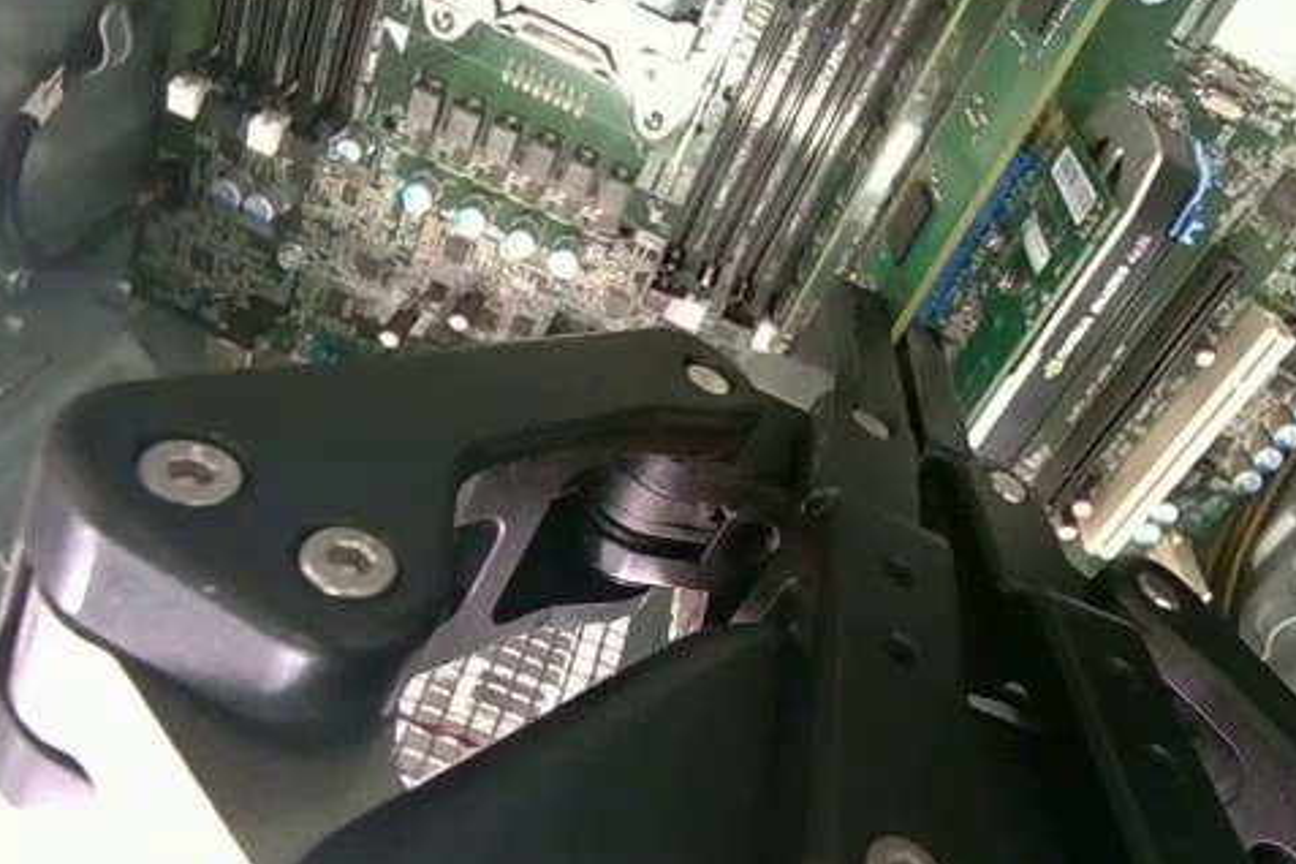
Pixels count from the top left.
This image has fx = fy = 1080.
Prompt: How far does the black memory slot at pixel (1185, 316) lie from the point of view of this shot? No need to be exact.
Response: approximately 284 mm

